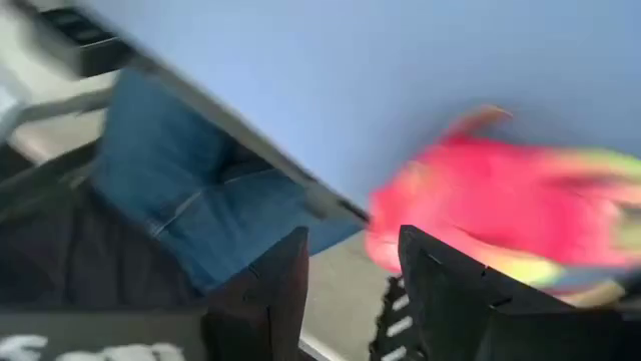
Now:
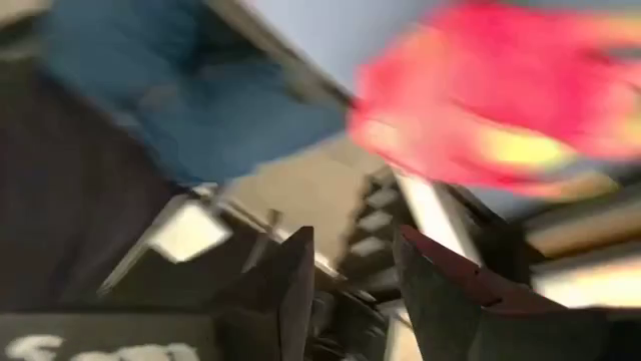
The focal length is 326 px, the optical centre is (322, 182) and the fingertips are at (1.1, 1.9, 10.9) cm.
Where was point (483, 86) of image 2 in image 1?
[474, 211]
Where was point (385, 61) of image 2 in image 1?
[389, 191]
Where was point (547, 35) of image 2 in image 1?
[517, 168]
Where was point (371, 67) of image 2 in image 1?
[378, 195]
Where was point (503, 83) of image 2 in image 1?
[490, 208]
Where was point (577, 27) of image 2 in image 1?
[537, 163]
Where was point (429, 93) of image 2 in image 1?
[430, 218]
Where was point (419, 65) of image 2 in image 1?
[417, 194]
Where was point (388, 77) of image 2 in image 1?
[394, 205]
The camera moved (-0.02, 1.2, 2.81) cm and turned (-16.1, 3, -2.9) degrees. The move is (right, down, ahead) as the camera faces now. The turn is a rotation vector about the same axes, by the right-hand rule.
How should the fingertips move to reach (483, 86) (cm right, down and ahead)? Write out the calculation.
Match in image 1: (474, 211)
Lens distortion: small
Corrected for the turn = (474, 211) rotated by (16.1, -3, 2.9) degrees = (456, 126)
Disparity in y = 126 − 86 = 40 px
Pixels from centre = 126 − 182 = -56 px
Depth = (focal length × move down − pixels from centre × move ahead) / disparity = (326 × 1.2 − (-56) × 2.81) / 40 = (391.2 − (-157.36)) / 40 = 548.56 / 40 = 13.7 cm
Right of the camera = (x − centre x) × depth / focal length = (483 − 322) × 13.7 / 326 = 6.8 cm
Down from the camera = (y − centre y) × depth / focal length = (86 − 182) × 13.7 / 326 = -4.0 cm
From the fingertips = (right, down, depth) − fingertips = (6.8, -4.0, 13.7) − (1.1, 1.9, 10.9) = (5.7, -5.9, 2.8) cm
If I closed now, would that point be between the fingertips? no
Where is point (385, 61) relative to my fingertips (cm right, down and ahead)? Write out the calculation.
Match in image 1: (389, 191)
Lens distortion: small
Corrected for the turn = (389, 191) rotated by (16.1, -3, 2.9) degrees = (375, 101)
Disparity in y = 101 − 61 = 40 px
Pixels from centre = 101 − 182 = -81 px
Depth = (focal length × move down − pixels from centre × move ahead) / disparity = (326 × 1.2 − (-81) × 2.81) / 40 = (391.2 − (-227.61)) / 40 = 618.81 / 40 = 15.5 cm
Right of the camera = (x − centre x) × depth / focal length = (385 − 322) × 15.5 / 326 = 3.0 cm
Down from the camera = (y − centre y) × depth / focal length = (61 − 182) × 15.5 / 326 = -5.8 cm
From the fingertips = (right, down, depth) − fingertips = (3.0, -5.8, 15.5) − (1.1, 1.9, 10.9) = (1.9, -7.7, 4.6) cm
If I closed now, would that point be between the fingertips? no
